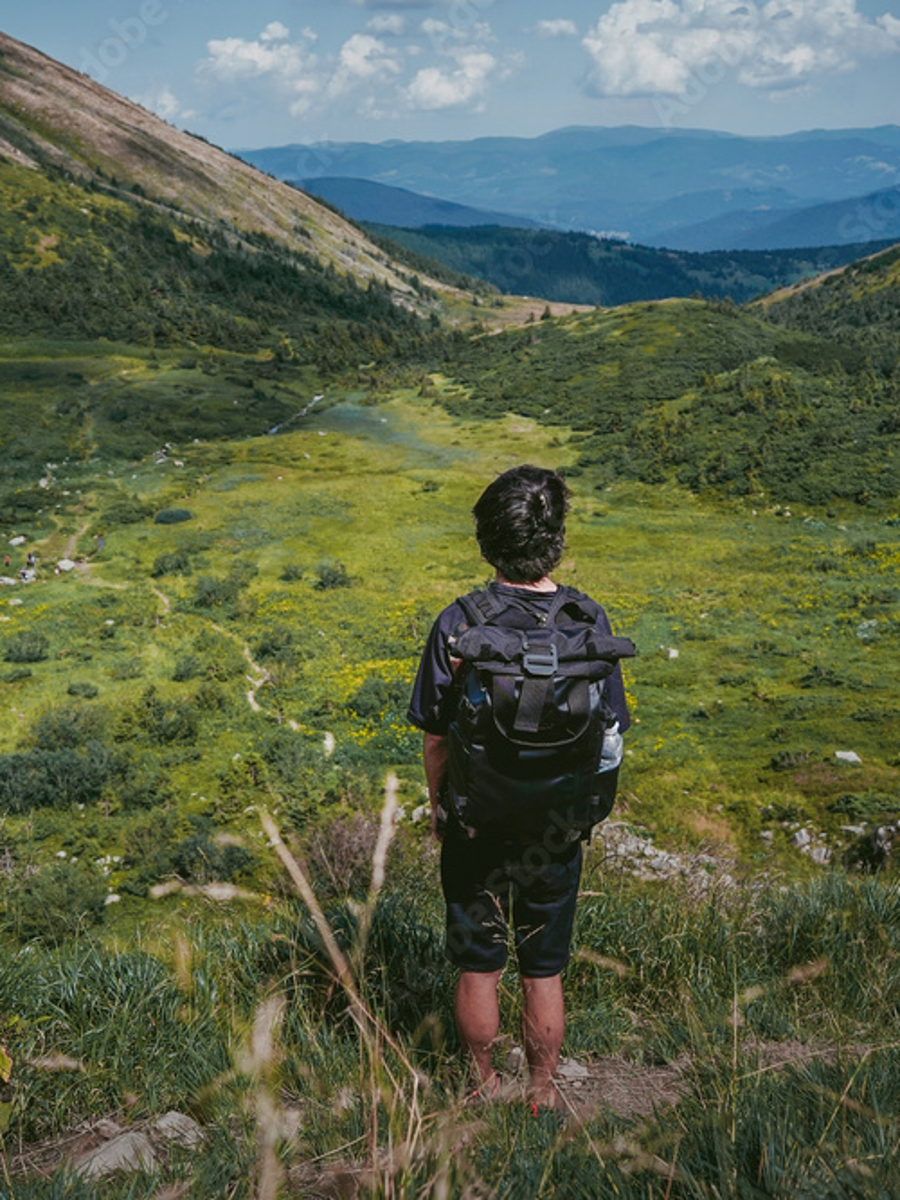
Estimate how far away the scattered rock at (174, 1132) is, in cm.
300.5
